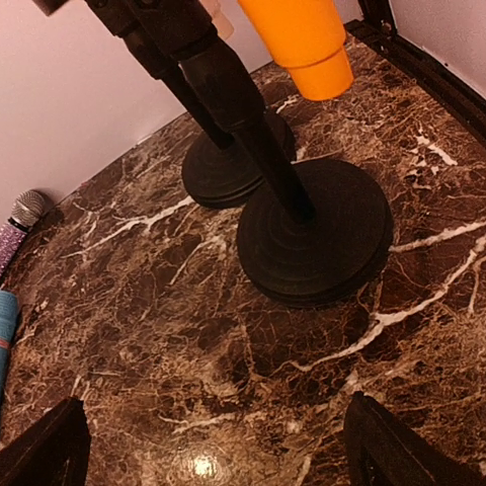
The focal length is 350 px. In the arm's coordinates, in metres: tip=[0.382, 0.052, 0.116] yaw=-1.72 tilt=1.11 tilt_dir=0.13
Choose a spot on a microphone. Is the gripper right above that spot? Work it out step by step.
Microphone: at (1, 311)
Where the gripper would land: (313, 429)
Error right in the picture ≈ -0.345 m
Error up in the picture ≈ 0.126 m
Picture right, in the arm's axes = (cos(yaw), sin(yaw)) = (cos(-1.72), sin(-1.72)) = (-0.149, -0.989)
Picture up, in the arm's axes = (-sin(yaw), cos(yaw)) = (0.989, -0.149)
Move = error right × picture right + error up × picture up = -0.345 × (-0.149, -0.989) + 0.126 × (0.989, -0.149) = (0.176, 0.322) m
Goal = tip + move = (0.382, 0.052) + (0.176, 0.322) = (0.558, 0.374) m
Length of the move = √(0.176² + 0.322²) = 0.367 m
Lined up (within 0.02 m)? 0.367 ≥ 0.02, so no
